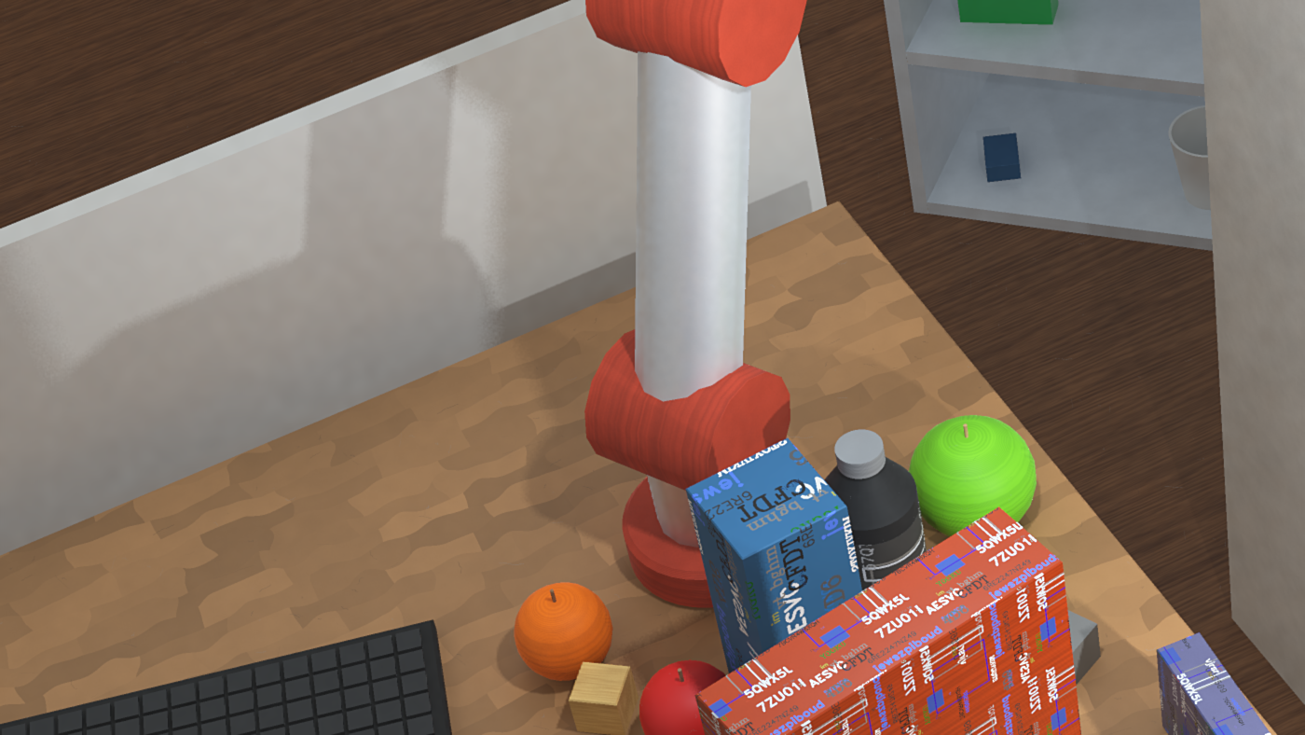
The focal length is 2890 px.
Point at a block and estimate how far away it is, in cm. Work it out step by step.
Pixel: (603, 699)
Opposite edges: (571, 695), (636, 702)
Span in the image = sqrt((636 - 571)^2 + (702 - 695)^2) = 65 px
Actual span: about 4.3 cm
Depth = focal length * actual span / span in the image = 2890 * 4.3 / 65 = 191.2 cm
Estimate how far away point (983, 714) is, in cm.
148.7
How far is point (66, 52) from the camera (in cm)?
369.7
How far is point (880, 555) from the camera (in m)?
1.802
